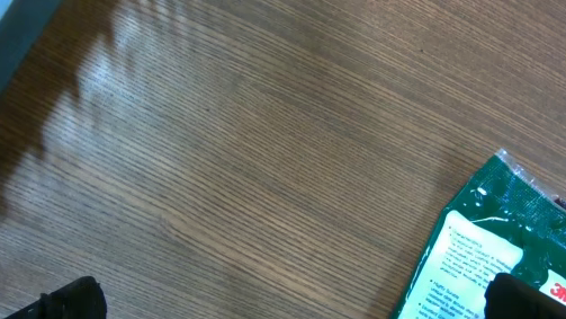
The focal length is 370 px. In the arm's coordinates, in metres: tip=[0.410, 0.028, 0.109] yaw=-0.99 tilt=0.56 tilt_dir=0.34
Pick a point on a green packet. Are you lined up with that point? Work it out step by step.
Green packet: at (509, 229)
Going straight down, the gripper lands at: (264, 242)
Error right in the picture ≈ 0.153 m
Error up in the picture ≈ 0.007 m
Picture right, in the arm's axes = (cos(yaw), sin(yaw)) = (cos(-0.99), sin(-0.99)) = (0.549, -0.836)
Picture up, in the arm's axes = (-sin(yaw), cos(yaw)) = (0.836, 0.549)
Move = error right × picture right + error up × picture up = 0.153 × (0.549, -0.836) + 0.007 × (0.836, 0.549) = (0.090, -0.124) m
Target = tip + move = (0.410, 0.028) + (0.090, -0.124) = (0.500, -0.096) m
Length of the move = √(0.090² + (-0.124)²) = 0.153 m
Lined up (within 0.02 m)? 0.153 ≥ 0.02, so no
